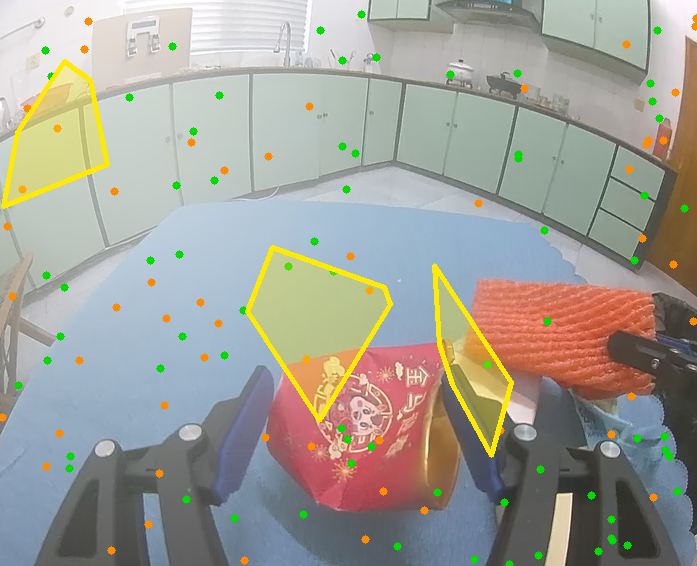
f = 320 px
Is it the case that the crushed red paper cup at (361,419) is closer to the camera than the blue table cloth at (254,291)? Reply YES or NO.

YES

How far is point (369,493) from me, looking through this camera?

9.2 cm

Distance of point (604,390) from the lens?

13.4 cm

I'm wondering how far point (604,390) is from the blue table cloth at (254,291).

28.4 cm

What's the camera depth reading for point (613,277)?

138.3 cm

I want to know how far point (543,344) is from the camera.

15.2 cm

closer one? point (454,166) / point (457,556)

point (457,556)

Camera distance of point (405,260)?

32.9 cm

